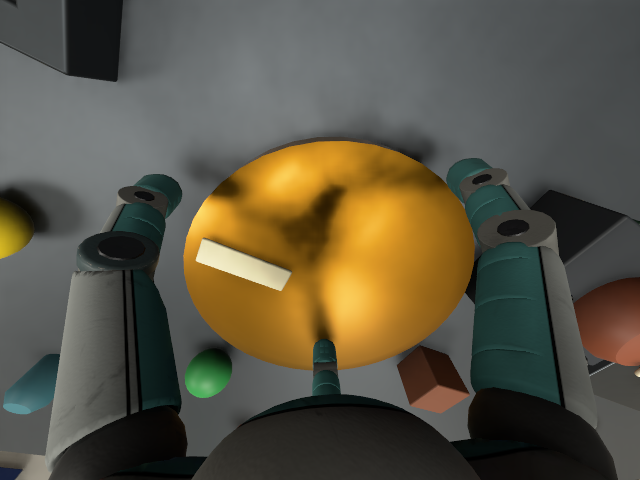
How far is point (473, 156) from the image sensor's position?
17.3 cm

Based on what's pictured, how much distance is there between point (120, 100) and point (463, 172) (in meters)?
0.218

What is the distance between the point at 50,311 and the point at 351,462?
1.197 ft

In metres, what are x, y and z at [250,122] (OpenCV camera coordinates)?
(-0.048, -0.082, 0.156)

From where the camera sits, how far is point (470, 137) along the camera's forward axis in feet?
0.543

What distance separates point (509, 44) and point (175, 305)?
13.66 inches

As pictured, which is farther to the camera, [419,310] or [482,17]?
[419,310]

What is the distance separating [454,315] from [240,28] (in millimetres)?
322

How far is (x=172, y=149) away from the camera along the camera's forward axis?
16.3 cm

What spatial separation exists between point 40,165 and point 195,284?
0.140m

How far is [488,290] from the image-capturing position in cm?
7.0

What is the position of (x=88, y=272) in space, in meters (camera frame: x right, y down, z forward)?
(-0.072, 0.010, 0.070)

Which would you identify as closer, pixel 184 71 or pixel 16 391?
pixel 184 71

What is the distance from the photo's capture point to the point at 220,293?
18.6 cm

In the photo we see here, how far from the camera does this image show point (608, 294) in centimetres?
16.4

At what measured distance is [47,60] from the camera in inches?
4.30

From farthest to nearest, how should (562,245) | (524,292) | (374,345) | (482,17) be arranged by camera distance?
(374,345)
(562,245)
(482,17)
(524,292)

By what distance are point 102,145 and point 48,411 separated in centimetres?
45.3

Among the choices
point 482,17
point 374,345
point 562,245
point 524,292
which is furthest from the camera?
point 374,345

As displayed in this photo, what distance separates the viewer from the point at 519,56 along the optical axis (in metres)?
0.142

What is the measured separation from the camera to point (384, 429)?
0.086 ft

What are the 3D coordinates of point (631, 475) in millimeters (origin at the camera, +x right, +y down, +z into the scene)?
(841, 636, 607)
